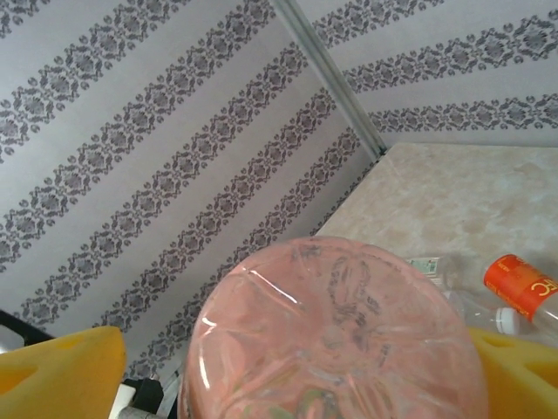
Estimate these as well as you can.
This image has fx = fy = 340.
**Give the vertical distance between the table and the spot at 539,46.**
7.4 in

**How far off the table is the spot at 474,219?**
0.0 in

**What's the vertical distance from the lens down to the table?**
19.3 in

